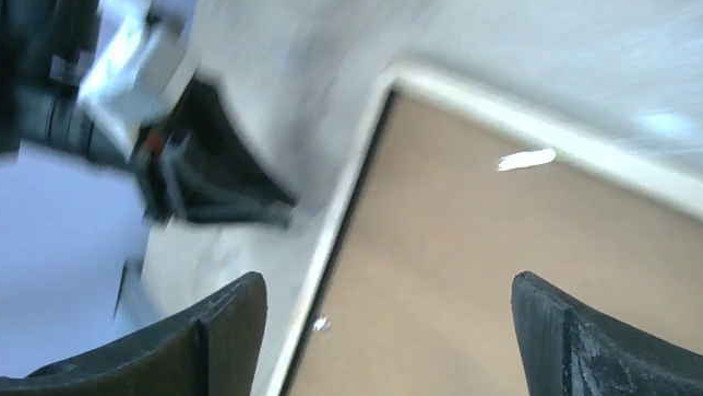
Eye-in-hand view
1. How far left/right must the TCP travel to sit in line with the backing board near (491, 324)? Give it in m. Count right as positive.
+0.055
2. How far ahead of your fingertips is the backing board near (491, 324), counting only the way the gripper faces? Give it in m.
0.043
